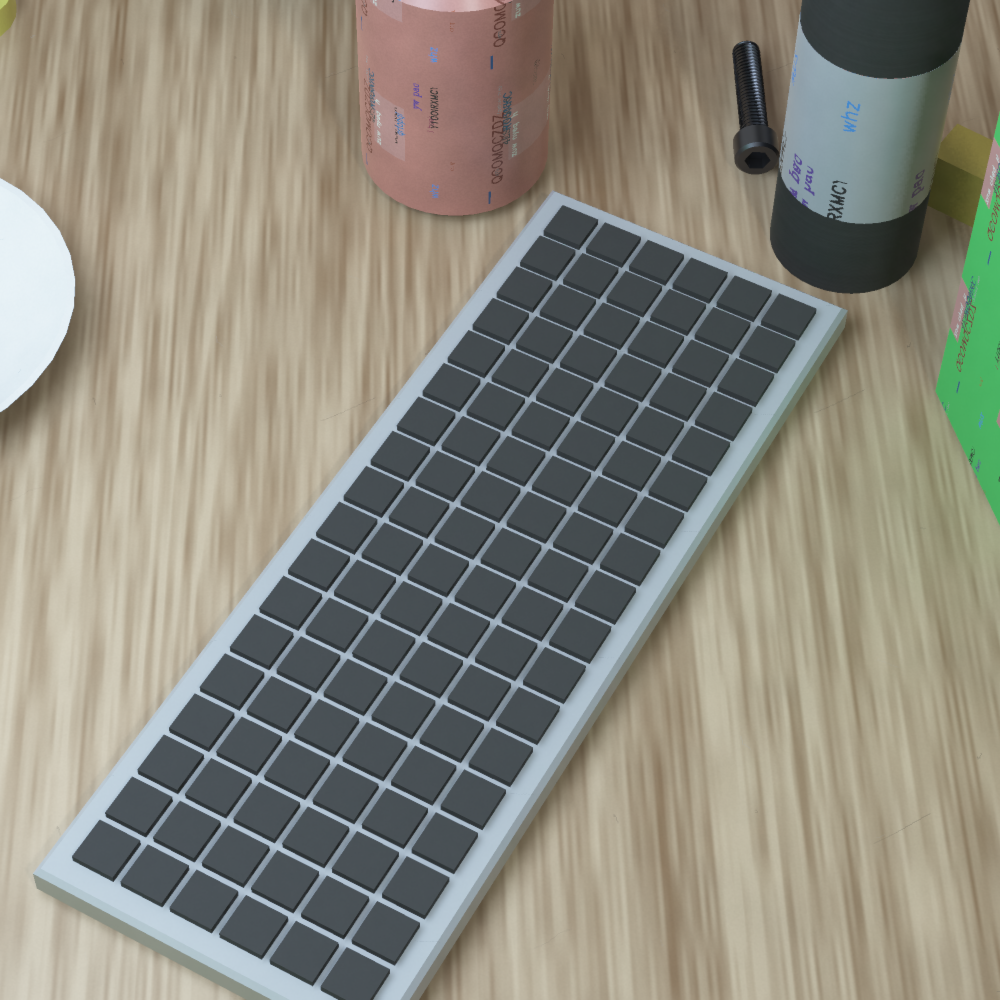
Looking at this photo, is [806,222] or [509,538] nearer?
[509,538]

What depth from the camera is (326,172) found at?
3.454 ft

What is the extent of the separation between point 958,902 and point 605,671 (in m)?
0.142

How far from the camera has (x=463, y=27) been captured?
3.122 feet

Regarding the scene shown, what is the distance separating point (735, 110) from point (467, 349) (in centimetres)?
18.7

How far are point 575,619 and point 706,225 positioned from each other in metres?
0.215

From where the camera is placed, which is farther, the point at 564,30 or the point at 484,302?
the point at 564,30

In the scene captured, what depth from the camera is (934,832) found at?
867 mm

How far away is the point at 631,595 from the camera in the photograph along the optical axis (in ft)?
2.968

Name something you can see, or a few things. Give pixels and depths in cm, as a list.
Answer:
- block (960, 174): 102.3 cm

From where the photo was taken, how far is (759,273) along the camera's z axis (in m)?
1.022

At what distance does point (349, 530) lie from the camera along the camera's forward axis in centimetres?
92.0

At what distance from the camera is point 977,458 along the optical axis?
95.5 cm

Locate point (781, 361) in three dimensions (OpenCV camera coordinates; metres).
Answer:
(0.107, -0.052, 0.972)

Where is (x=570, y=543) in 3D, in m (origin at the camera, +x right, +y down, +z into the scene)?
(0.025, 0.016, 0.918)

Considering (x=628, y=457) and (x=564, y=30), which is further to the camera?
(x=564, y=30)

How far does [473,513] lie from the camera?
36.59 inches

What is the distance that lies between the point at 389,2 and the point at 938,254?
0.246m
